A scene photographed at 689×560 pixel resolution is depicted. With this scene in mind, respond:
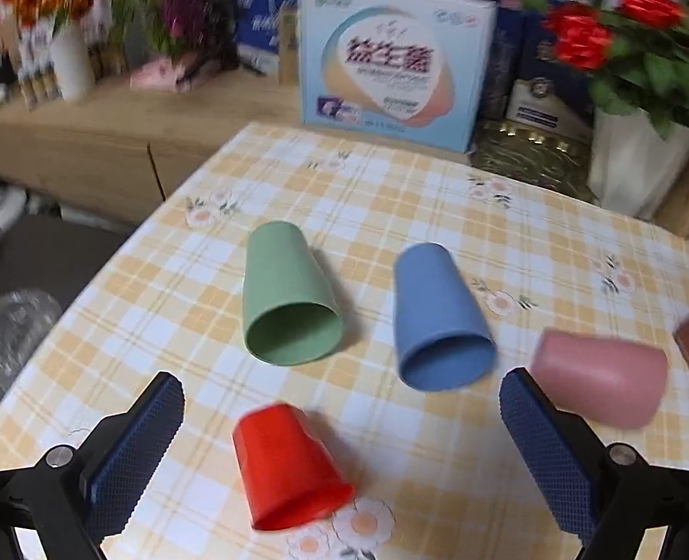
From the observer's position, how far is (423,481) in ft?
0.79

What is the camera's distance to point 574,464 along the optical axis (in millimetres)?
70

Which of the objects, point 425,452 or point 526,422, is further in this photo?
point 425,452

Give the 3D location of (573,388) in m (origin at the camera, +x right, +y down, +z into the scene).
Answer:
(0.165, 0.081, 0.246)

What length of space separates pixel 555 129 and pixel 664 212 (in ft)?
0.90

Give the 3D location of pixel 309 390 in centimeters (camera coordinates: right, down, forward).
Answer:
(-2.6, 8.1, 28.4)

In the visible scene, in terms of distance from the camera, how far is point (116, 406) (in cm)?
25.8

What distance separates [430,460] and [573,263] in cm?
27.3

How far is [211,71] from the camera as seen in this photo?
2.488 feet

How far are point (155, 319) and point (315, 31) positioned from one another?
1.462 feet

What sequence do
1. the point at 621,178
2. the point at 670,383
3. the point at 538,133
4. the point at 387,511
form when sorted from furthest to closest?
the point at 538,133, the point at 621,178, the point at 670,383, the point at 387,511

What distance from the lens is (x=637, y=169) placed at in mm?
408

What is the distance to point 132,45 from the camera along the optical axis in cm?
80.5

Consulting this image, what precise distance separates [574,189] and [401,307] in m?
0.43

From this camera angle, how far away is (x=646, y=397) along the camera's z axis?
0.21 m

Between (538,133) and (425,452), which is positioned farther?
(538,133)

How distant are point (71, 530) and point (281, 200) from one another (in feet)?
1.32

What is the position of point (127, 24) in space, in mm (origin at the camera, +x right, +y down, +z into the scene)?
(-493, -574, 662)

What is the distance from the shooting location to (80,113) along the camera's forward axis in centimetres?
68.5

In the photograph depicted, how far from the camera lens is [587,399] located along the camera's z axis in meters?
0.24

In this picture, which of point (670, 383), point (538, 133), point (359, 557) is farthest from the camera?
point (538, 133)

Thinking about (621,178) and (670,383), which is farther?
(621,178)

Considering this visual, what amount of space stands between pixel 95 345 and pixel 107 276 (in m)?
0.08
